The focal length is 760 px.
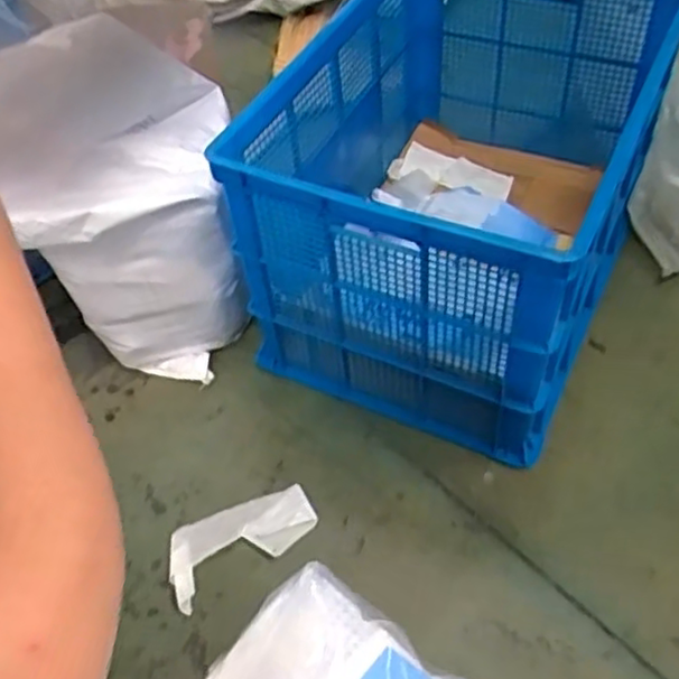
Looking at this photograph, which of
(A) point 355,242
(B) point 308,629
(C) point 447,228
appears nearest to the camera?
(B) point 308,629

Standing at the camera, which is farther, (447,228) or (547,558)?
(547,558)

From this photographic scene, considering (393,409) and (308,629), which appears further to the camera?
(393,409)

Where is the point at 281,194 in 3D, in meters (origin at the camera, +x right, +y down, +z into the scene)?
(-0.083, -0.208, 1.086)

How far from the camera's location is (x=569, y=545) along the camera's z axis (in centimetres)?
123.2

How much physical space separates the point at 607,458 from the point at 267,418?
612 mm

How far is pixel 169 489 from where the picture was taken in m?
1.312

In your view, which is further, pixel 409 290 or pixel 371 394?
pixel 371 394

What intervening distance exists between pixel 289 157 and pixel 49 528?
1.249 metres

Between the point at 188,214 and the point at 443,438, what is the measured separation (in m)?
0.588

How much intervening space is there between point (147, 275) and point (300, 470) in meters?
0.437

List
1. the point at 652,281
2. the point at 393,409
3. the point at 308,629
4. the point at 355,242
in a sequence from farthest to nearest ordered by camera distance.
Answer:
1. the point at 652,281
2. the point at 393,409
3. the point at 355,242
4. the point at 308,629

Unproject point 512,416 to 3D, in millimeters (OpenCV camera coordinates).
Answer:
(287, 127, 1272)

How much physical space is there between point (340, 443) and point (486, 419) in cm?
26.6

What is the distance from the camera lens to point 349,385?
1420 millimetres

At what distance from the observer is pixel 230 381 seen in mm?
1476

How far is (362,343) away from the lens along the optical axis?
4.204ft

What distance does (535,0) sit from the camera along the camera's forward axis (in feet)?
5.038

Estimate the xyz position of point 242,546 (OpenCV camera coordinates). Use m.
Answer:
(-0.159, 0.338, 1.252)

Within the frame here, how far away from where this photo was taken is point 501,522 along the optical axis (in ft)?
4.125

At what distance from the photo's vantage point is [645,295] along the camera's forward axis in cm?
158.9

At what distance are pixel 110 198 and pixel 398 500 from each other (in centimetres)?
68.4

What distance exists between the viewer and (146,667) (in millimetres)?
1146
